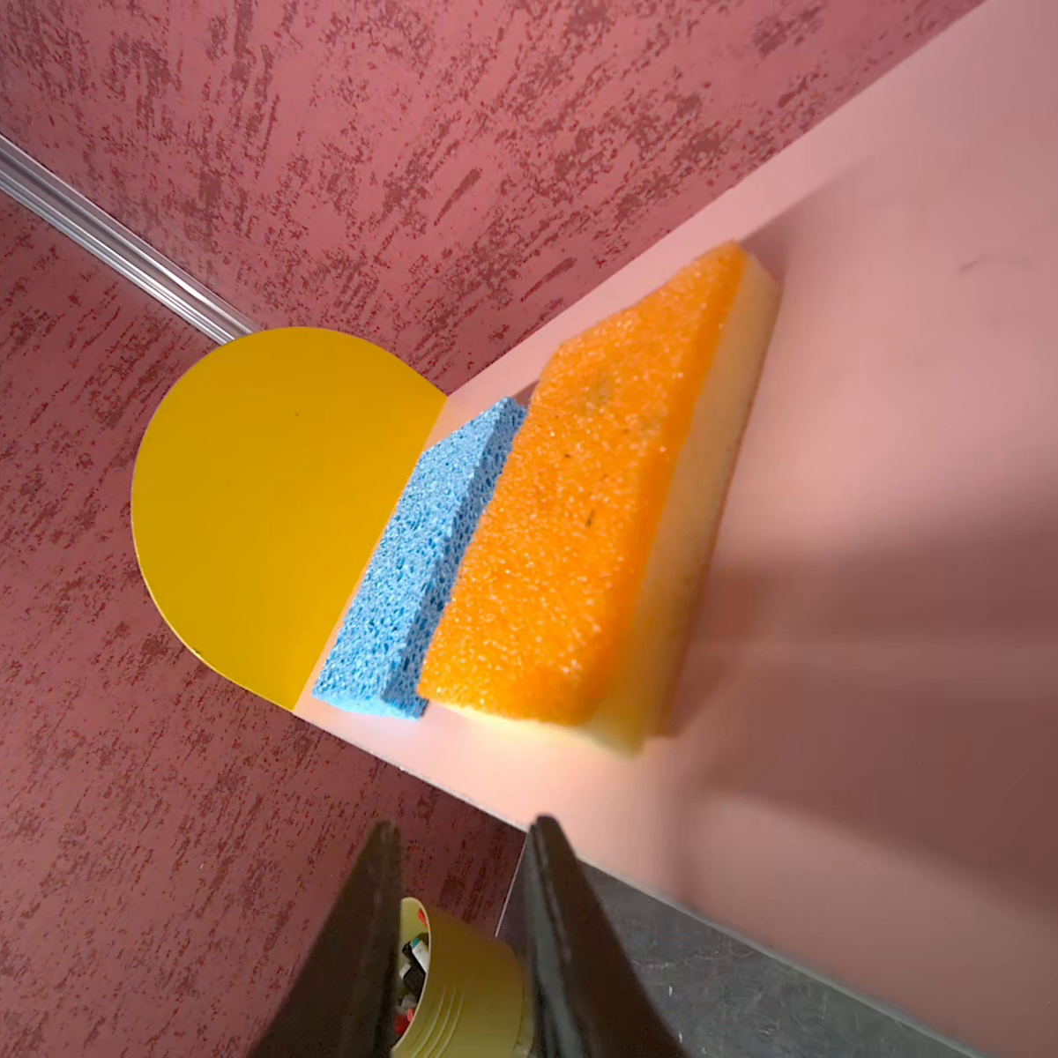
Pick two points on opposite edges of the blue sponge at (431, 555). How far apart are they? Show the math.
Actual size: about 12.2 cm
Endpoints: (363, 712), (500, 401)
Size in the image = sqrt((500 - 363)^2 + (712 - 401)^2) = 340 px
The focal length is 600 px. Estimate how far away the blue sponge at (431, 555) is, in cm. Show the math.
Distance from the camera = focal length * actual size / size in the image = 600 * 12.2 / 340 = 21.5 cm
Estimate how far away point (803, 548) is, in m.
0.107
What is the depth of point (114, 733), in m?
0.592
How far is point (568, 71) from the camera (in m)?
0.325
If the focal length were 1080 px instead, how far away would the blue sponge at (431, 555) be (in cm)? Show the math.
Distance from the camera = focal length * actual size / size in the image = 1080 * 12.2 / 340 = 38.8 cm
